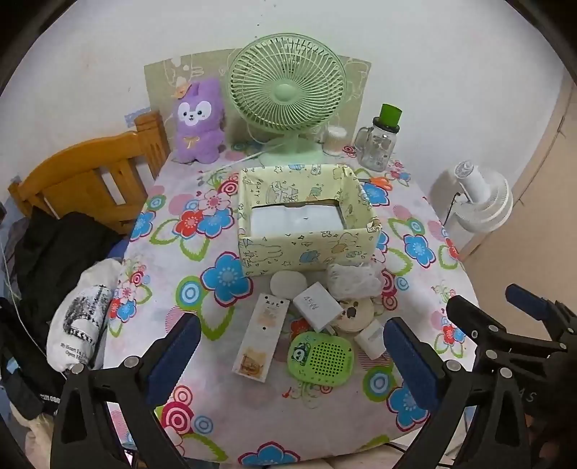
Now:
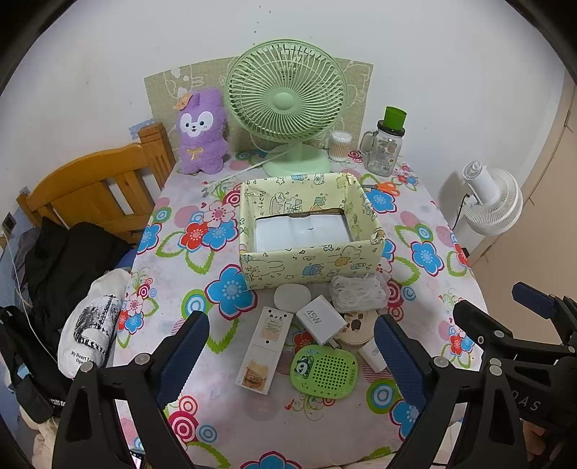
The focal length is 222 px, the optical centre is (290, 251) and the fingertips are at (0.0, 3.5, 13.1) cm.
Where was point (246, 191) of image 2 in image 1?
[244, 178]
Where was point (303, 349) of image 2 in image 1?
[300, 335]
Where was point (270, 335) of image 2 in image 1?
[267, 322]
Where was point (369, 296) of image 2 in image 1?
[364, 284]
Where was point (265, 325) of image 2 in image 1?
[262, 311]
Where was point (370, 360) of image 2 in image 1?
[366, 347]
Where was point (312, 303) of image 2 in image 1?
[309, 289]
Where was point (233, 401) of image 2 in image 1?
[229, 390]
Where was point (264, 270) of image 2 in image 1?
[262, 256]
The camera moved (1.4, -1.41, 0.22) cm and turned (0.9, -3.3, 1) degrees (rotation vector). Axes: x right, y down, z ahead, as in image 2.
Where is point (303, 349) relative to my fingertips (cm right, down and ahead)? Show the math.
In image 1: (300, 335)
Lens distortion: small
Without the rotation = (300, 335) rotated by (-0.9, 3.3, -1) degrees = (314, 339)
Parallax in x = 314 - 303 = 11 px
Pixels from centre = 314 - 290 = 24 px
Depth = (focal length * move right - pixels from centre * move ahead) / parallax = (222 * 1.4 - 24 * 0.22) / 11 = (310.8 - 5.28) / 11 = 305.52 / 11 = 27.8 cm
Right of the camera ≈ 1.7 cm
Down from the camera ≈ 13.1 cm
From the fingertips = (right, down, depth) - fingertips = (1.7, 13.1, 27.8) - (0.0, 3.5, 13.1) = (1.7, 9.6, 14.7) cm
Would the fingertips close on that exact spot? no
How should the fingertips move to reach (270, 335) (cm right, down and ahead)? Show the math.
In image 1: (267, 322)
Lens distortion: small
Without the rotation = (267, 322) rotated by (-0.9, 3.3, -1) degrees = (281, 326)
Parallax in x = 281 - 270 = 11 px
Pixels from centre = 281 - 290 = -9 px
Depth = (focal length * move right - pixels from centre * move ahead) / parallax = (222 * 1.4 - (-9) * 0.22) / 11 = (310.8 - (-1.98)) / 11 = 312.78 / 11 = 28.4 cm
Right of the camera ≈ -2.7 cm
Down from the camera ≈ 11.3 cm
From the fingertips = (right, down, depth) - fingertips = (-2.7, 11.3, 28.4) - (0.0, 3.5, 13.1) = (-2.7, 7.8, 15.3) cm
Would the fingertips close on that exact spot? no
